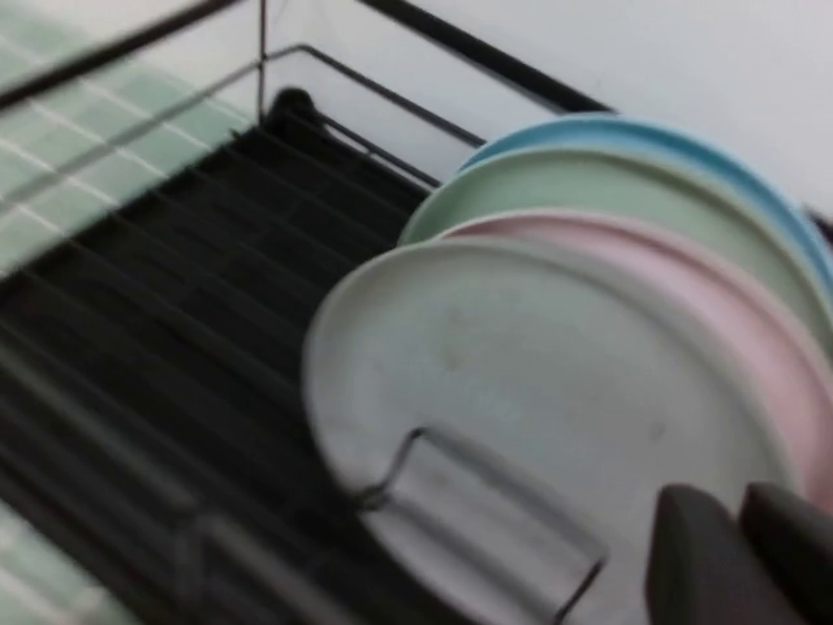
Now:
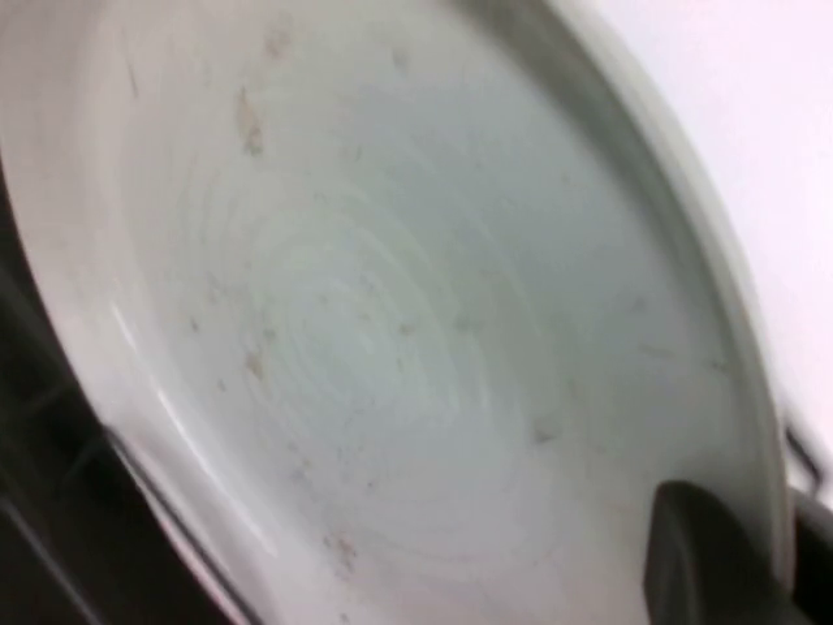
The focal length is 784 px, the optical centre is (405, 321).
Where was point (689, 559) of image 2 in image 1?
on the gripper
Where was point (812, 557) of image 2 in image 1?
on the gripper
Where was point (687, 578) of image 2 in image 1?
on the gripper
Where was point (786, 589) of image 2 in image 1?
on the gripper
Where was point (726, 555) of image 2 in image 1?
on the gripper
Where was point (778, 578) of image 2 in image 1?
on the gripper
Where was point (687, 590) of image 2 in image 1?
on the gripper
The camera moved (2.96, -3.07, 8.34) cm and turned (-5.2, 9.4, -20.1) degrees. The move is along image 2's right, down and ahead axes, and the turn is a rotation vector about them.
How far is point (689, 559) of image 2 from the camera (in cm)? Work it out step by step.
Match in image 1: it moves with the camera, so can't triangulate
Estimated depth ~ 9.1 cm
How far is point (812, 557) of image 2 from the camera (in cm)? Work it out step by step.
Match in image 1: it moves with the camera, so can't triangulate
Estimated depth ~ 9.5 cm
